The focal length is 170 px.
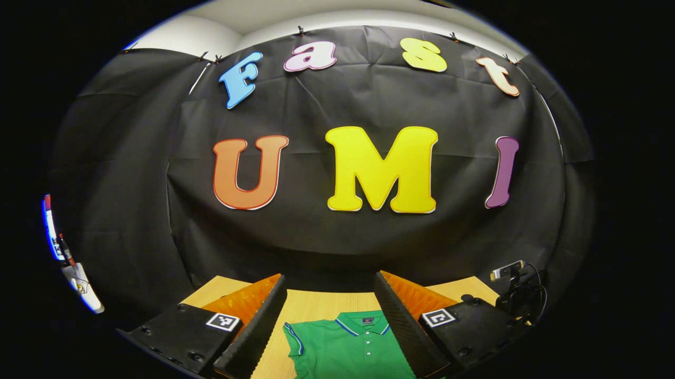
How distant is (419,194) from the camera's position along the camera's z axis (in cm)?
41.1

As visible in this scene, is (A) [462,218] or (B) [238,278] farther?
(B) [238,278]

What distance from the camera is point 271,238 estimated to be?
46.4 centimetres

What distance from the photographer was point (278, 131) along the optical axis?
17.30 inches

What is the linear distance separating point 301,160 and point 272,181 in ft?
0.355

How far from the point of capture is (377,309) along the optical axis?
345 millimetres

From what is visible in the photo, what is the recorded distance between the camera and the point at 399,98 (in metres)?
0.385

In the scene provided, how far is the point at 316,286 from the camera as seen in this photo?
19.16 inches

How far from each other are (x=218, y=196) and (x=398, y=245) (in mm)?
582

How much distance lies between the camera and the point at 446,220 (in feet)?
1.352

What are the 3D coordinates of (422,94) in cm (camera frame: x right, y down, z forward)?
(25.2, -32.7, 37.2)

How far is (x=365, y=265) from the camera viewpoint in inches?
18.05

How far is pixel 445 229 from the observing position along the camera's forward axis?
0.418 meters

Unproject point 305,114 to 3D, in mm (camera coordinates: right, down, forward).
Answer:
(-90, -248, 425)

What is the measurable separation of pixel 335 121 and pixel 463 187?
0.428m

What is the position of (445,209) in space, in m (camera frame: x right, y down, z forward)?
(0.311, 0.059, 0.407)

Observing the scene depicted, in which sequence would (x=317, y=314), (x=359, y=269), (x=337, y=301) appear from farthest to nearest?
1. (x=359, y=269)
2. (x=337, y=301)
3. (x=317, y=314)

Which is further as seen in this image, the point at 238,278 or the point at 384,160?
the point at 238,278

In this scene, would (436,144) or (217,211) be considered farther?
(217,211)

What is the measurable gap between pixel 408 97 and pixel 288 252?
25.19 inches

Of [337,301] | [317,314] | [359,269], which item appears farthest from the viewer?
[359,269]

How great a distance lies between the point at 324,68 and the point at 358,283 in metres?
0.798

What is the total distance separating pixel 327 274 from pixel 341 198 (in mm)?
285
